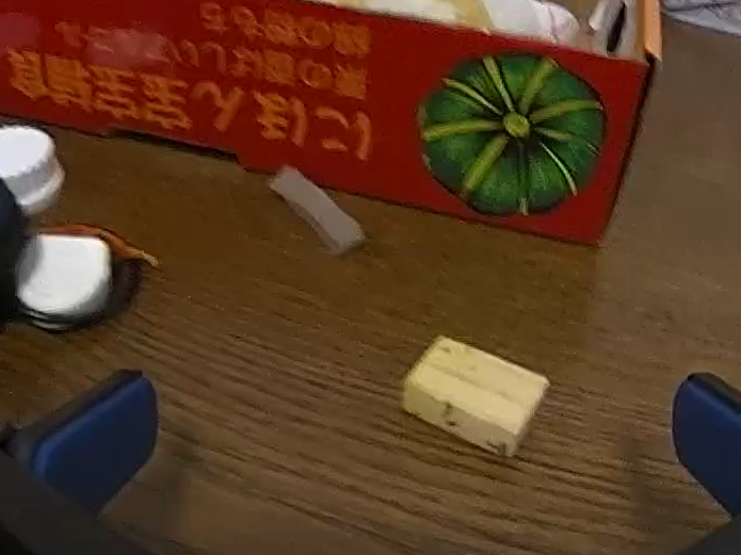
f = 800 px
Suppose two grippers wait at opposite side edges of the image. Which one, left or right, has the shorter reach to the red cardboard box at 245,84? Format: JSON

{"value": "left"}

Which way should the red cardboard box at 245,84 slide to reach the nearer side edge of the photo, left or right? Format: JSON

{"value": "left"}

